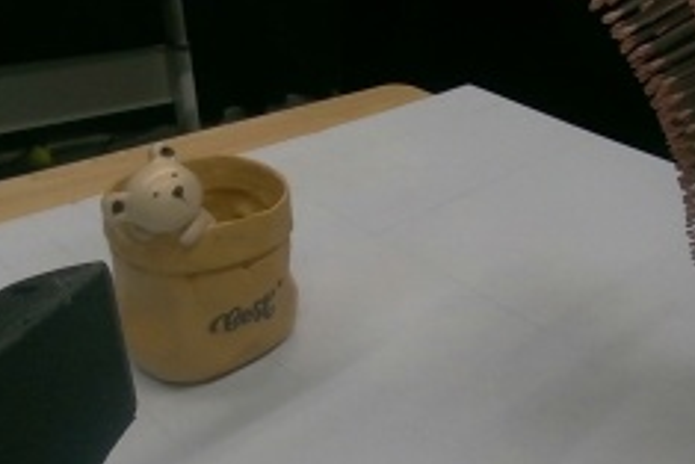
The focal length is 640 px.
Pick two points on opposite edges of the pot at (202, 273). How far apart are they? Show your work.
Physical size ≈ 10.3 cm
Edges: (195, 159), (202, 381)
Apparent size = sqrt((202 - 195)^2 + (381 - 159)^2) = 222 px
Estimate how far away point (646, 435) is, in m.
0.292
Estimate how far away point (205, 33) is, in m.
2.066
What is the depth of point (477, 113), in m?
0.596
